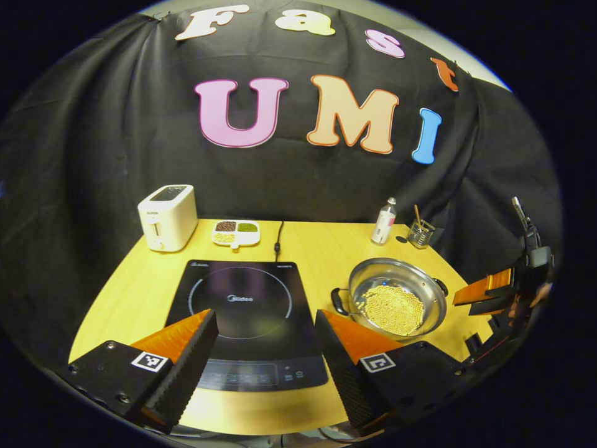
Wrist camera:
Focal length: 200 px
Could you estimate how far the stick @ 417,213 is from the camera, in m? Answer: 0.70 m.
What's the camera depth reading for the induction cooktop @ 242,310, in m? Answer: 0.32 m.
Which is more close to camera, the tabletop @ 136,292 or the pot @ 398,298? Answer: The tabletop.
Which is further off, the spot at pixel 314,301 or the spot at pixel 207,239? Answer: The spot at pixel 207,239.
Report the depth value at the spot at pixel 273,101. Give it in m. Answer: 0.51 m.
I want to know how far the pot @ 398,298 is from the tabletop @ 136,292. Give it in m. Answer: 0.64 m.
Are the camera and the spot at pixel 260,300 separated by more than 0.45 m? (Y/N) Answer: N.
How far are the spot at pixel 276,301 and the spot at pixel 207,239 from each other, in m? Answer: 0.35 m.
